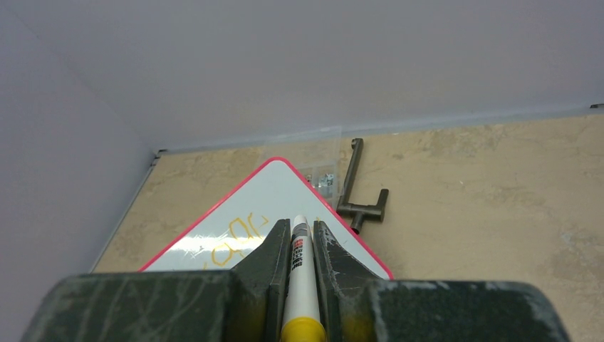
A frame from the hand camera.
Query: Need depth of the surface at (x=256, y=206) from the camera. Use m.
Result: 0.483 meters.
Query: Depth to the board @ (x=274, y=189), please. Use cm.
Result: 49.0 centimeters.
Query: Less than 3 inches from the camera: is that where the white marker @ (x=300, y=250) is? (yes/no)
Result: No.
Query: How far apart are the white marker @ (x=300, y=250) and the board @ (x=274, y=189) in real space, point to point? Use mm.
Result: 378 millimeters.
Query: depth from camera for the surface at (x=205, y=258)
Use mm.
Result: 462 millimeters.
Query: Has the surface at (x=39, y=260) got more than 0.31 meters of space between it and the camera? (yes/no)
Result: Yes.
